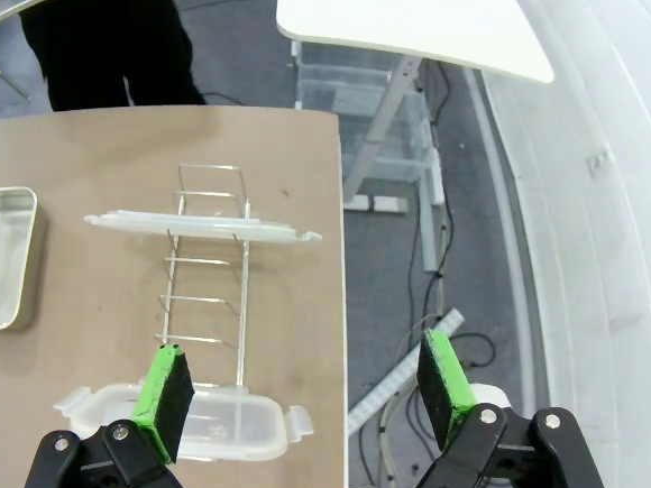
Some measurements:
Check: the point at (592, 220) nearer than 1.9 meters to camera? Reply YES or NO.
YES.
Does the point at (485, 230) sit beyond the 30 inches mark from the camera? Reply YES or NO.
YES.
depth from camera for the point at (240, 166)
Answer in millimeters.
573 millimeters.
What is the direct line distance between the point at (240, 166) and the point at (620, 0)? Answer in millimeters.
1322 millimeters.
